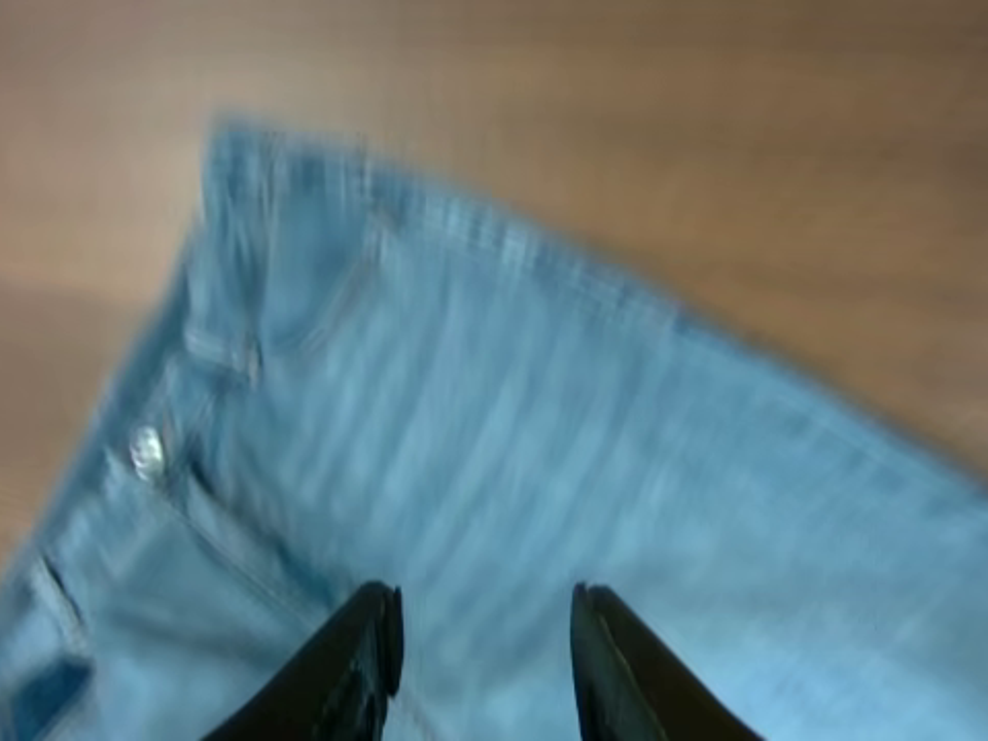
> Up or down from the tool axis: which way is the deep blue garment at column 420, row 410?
down
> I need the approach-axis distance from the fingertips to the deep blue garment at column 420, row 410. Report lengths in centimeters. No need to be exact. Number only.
22
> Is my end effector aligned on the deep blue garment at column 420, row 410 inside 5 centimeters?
no
